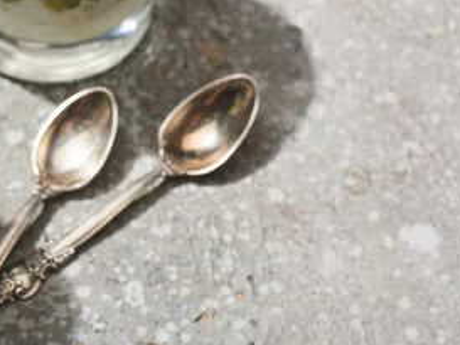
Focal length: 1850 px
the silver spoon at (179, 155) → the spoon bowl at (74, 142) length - 0.036 metres
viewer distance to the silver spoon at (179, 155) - 0.629 metres
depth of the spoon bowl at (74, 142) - 0.631 metres
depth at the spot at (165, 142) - 0.630 metres
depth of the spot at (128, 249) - 0.607 metres
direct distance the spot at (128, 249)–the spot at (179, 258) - 0.017 metres
